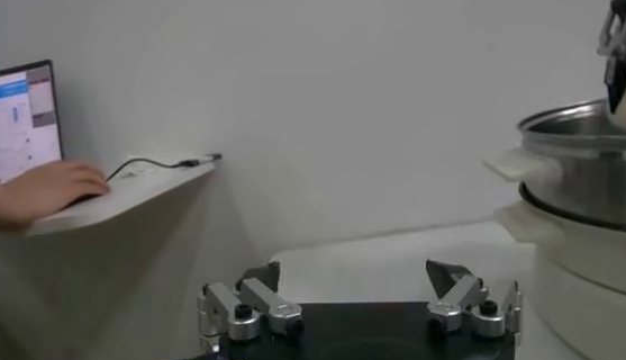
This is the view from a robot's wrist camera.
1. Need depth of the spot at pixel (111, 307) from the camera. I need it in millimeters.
900 millimeters
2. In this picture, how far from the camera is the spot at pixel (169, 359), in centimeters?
90.8 centimeters
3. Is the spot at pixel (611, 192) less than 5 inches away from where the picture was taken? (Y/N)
N
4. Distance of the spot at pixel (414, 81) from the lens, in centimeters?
66.3 centimeters
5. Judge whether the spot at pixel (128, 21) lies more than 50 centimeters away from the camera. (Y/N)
Y
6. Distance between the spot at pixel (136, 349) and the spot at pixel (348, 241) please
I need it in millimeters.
604 millimeters
